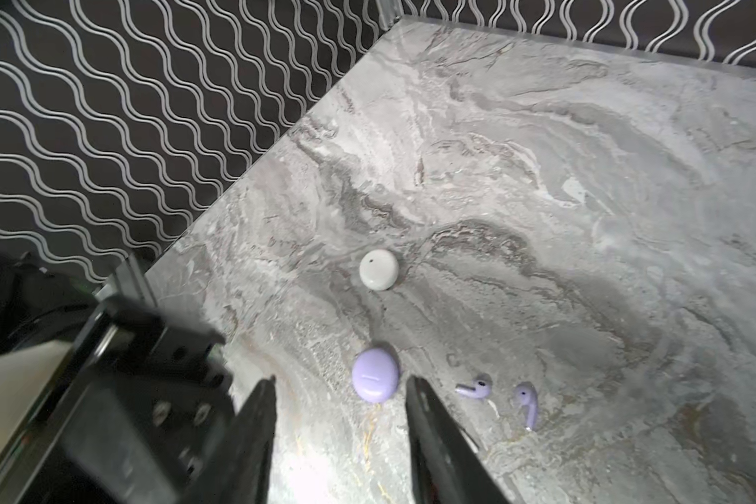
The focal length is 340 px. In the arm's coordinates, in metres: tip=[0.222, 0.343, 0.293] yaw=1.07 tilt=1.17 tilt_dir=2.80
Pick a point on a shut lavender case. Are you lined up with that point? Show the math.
Shut lavender case: at (375, 377)
Spot straight below the gripper: (451, 460)
Offset right in the image ≈ -0.060 m
Offset up in the image ≈ 0.066 m
Image right, in the arm's axes = (cos(yaw), sin(yaw)) = (cos(1.07), sin(1.07)) = (0.480, 0.877)
Image up, in the arm's axes = (-sin(yaw), cos(yaw)) = (-0.877, 0.480)
Move = offset right × image right + offset up × image up = -0.060 × (0.480, 0.877) + 0.066 × (-0.877, 0.480) = (-0.087, -0.021) m
Goal = tip + move = (0.222, 0.343) + (-0.087, -0.021) = (0.135, 0.322) m
Length of the move = √((-0.087)² + (-0.021)²) = 0.089 m
Lined up (within 0.02 m)? 0.089 ≥ 0.02, so no
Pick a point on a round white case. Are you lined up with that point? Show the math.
Round white case: at (379, 269)
Spot straight below the gripper: (451, 460)
Offset right in the image ≈ -0.046 m
Offset up in the image ≈ 0.178 m
Image right, in the arm's axes = (cos(yaw), sin(yaw)) = (cos(1.07), sin(1.07)) = (0.480, 0.877)
Image up, in the arm's axes = (-sin(yaw), cos(yaw)) = (-0.877, 0.480)
Move = offset right × image right + offset up × image up = -0.046 × (0.480, 0.877) + 0.178 × (-0.877, 0.480) = (-0.178, 0.045) m
Goal = tip + move = (0.222, 0.343) + (-0.178, 0.045) = (0.044, 0.388) m
Length of the move = √((-0.178)² + 0.045²) = 0.184 m
Lined up (within 0.02 m)? 0.184 ≥ 0.02, so no
